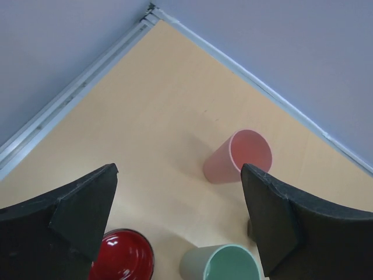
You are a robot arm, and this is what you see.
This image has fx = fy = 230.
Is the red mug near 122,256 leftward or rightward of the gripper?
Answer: Left.
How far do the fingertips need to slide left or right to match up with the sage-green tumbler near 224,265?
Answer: Right by 6.3 centimeters.
